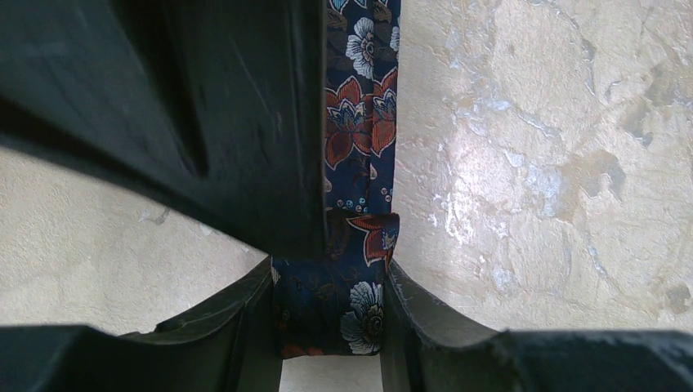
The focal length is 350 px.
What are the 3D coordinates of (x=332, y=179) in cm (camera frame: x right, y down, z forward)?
(-0.8, -0.7, 14.2)

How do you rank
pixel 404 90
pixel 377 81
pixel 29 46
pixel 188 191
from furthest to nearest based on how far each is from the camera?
1. pixel 404 90
2. pixel 377 81
3. pixel 188 191
4. pixel 29 46

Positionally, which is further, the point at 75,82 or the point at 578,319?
the point at 578,319

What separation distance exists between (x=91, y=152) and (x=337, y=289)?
71mm

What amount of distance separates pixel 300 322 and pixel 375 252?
3.2 centimetres

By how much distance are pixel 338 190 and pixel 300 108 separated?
8.1 centimetres

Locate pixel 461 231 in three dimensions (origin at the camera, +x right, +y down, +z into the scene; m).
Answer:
(0.050, 0.015, 0.158)

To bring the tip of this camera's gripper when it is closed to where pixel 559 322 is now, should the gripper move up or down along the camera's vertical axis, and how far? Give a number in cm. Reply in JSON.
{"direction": "down", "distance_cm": 3.2}

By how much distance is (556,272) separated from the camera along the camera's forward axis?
0.520 feet

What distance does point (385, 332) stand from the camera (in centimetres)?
9.7

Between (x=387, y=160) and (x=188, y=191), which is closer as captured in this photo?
(x=188, y=191)

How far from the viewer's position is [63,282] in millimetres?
152

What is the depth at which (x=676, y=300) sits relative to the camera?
159 mm

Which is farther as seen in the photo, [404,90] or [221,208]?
[404,90]

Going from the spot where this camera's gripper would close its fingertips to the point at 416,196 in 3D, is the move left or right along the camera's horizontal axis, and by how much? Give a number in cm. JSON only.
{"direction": "right", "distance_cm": 3.7}

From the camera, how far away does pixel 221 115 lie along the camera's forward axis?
0.06m

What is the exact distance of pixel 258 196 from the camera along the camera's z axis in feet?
0.25

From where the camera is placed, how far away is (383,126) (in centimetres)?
14.0

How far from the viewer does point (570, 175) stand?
16.1cm

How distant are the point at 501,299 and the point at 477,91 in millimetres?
95

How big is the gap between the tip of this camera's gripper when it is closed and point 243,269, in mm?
41

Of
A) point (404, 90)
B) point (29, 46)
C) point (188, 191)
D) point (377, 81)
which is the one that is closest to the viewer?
point (29, 46)

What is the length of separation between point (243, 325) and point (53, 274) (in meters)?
0.13

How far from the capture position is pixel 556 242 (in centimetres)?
15.9

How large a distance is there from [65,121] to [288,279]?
0.07 meters

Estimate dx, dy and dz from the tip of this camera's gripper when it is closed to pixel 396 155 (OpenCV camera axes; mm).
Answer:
(28, -43, 11)

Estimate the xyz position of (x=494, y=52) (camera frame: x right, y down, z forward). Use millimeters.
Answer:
(67, -68, 164)
